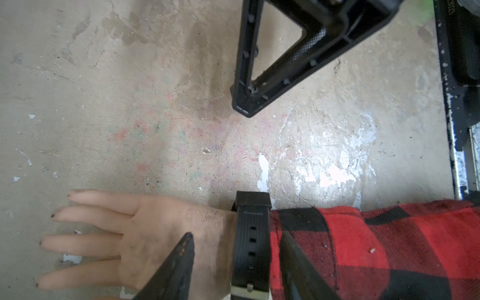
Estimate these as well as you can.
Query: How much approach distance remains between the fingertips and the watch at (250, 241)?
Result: Estimated 6 mm.
